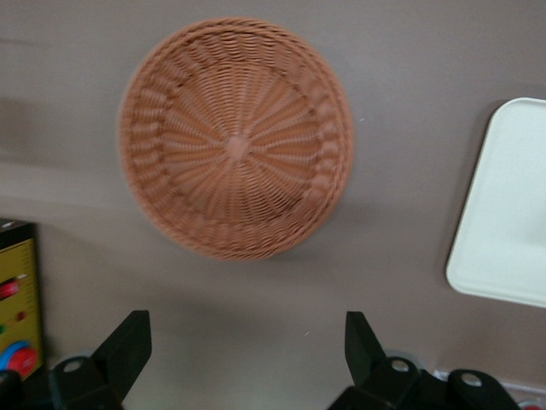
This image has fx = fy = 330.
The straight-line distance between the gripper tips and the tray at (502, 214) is 42.6 centimeters.
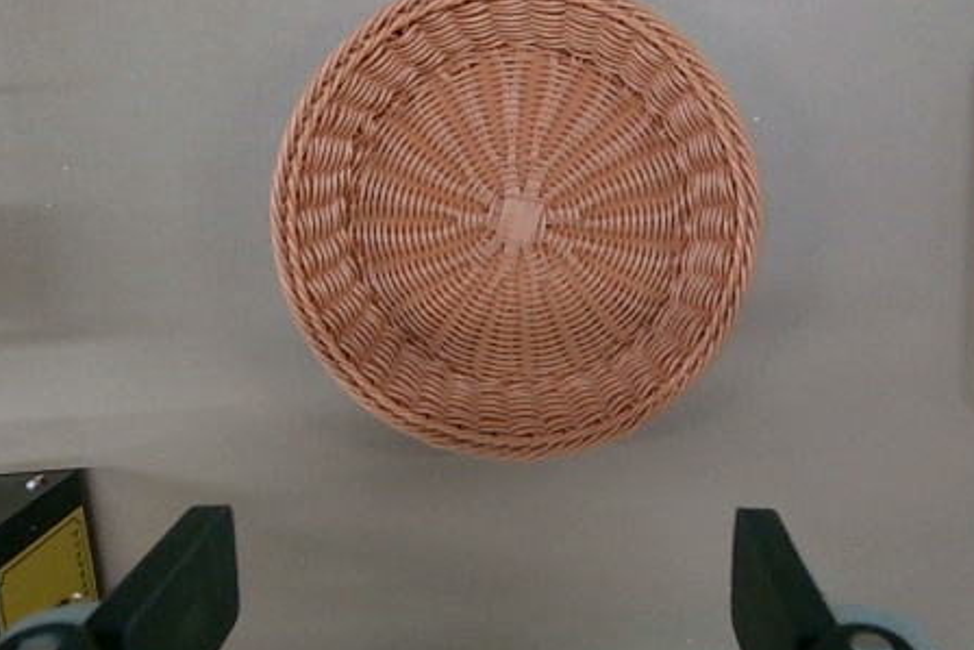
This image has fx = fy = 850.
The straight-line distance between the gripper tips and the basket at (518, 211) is 39.2 centimeters.
